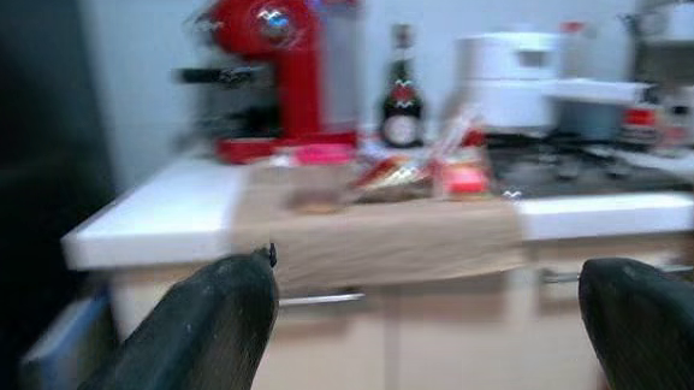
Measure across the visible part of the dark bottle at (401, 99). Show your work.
True size ≈ 23.8 cm
Edge pixels: (401, 24), (401, 147)
Size in the image = 147 − 24 = 123 px
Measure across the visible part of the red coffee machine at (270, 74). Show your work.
True size ≈ 31.3 cm
Edge pixels: (181, 74), (356, 74)
Size in the image = 356 − 181 = 175 px
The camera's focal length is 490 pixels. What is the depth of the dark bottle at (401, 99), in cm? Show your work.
Depth = focal length × true size ÷ size in the image = 490 × 23.8 ÷ 123 = 94.8 cm
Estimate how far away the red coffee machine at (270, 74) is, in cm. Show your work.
Depth = focal length × true size ÷ size in the image = 490 × 31.3 ÷ 175 = 87.6 cm
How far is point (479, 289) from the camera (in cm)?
61.6
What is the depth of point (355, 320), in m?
0.60
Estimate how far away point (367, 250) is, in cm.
54.7
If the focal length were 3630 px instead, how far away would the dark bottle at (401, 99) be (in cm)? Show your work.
Depth = focal length × true size ÷ size in the image = 3630 × 23.8 ÷ 123 = 702.4 cm
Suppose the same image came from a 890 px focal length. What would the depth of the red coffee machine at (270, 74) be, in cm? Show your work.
Depth = focal length × true size ÷ size in the image = 890 × 31.3 ÷ 175 = 159.2 cm
